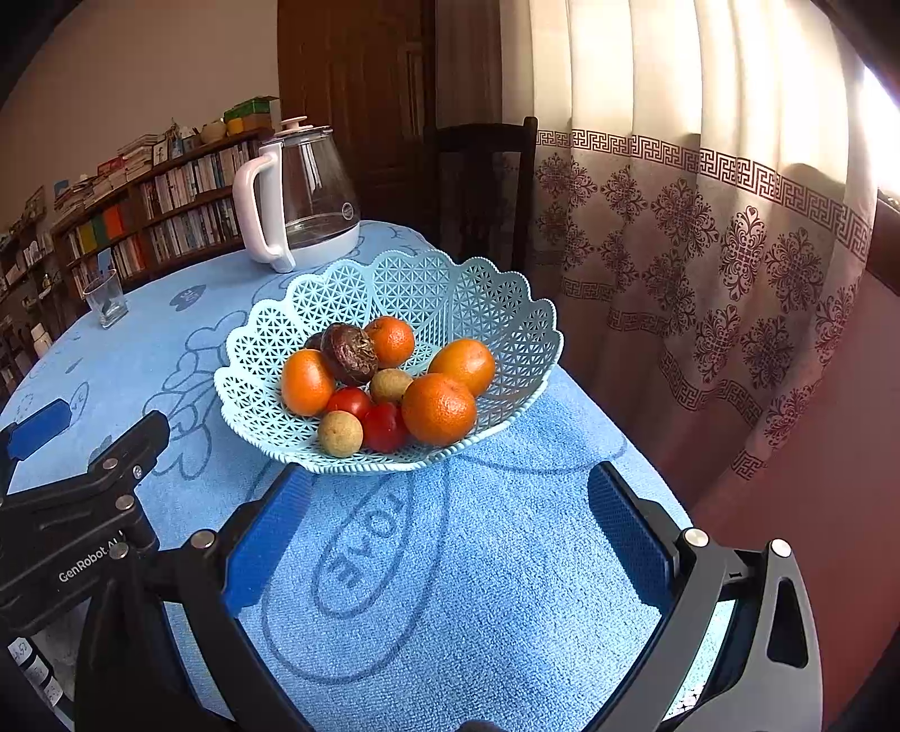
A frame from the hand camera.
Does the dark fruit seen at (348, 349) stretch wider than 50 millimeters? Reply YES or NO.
NO
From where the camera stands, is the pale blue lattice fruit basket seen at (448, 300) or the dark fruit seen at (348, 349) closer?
the dark fruit
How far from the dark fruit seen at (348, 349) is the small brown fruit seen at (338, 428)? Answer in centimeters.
5.0 centimeters
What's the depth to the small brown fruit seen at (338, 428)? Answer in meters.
0.170 meters
